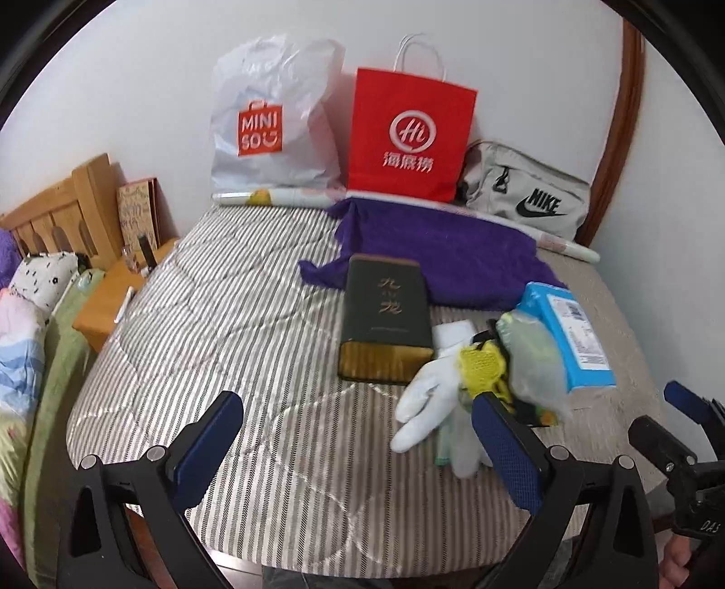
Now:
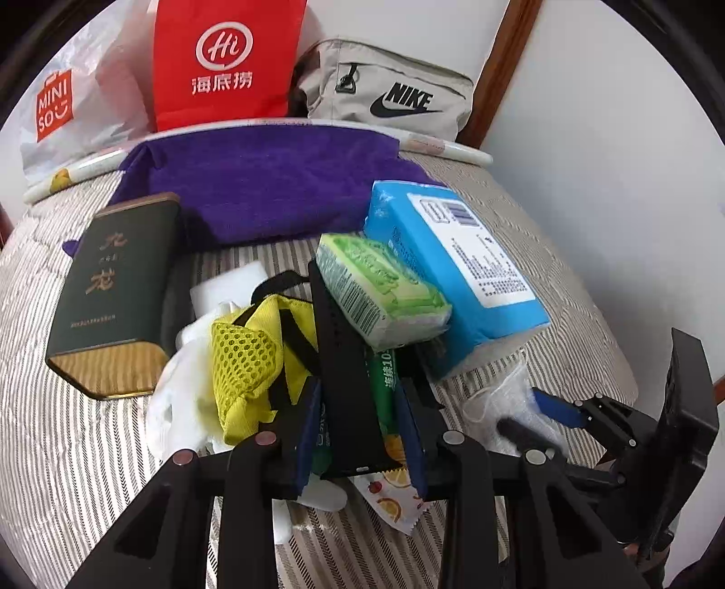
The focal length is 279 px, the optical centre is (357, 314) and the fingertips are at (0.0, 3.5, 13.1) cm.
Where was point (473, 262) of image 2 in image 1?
[579, 343]
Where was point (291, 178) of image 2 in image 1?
[464, 260]
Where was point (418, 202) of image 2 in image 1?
[552, 301]
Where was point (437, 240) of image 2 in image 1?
[561, 327]
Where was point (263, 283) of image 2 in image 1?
[476, 335]
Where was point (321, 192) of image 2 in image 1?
[488, 278]
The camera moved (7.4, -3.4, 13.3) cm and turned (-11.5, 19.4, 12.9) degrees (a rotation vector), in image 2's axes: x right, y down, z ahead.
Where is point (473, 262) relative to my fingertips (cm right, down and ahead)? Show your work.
Same point in image 1: (579, 343)
Lens distortion: too large to triangulate
Depth ≈ 17.5 cm
Right of the camera ≈ 7.8 cm
Down from the camera ≈ -3.6 cm
Offset = (right, down, depth) − fingertips = (7.8, -3.6, 17.5) − (0.0, 3.5, 13.1) = (7.8, -7.1, 4.4) cm
Between the fingers? no
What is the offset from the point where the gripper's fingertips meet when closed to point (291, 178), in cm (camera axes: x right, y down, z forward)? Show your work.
Same point in image 1: (464, 260)
Lens distortion: too large to triangulate
Depth ≈ 27.7 cm
Right of the camera ≈ -7.4 cm
Down from the camera ≈ -15.1 cm
Offset = (right, down, depth) − fingertips = (-7.4, -15.1, 27.7) − (0.0, 3.5, 13.1) = (-7.4, -18.6, 14.6) cm
Between the fingers? no
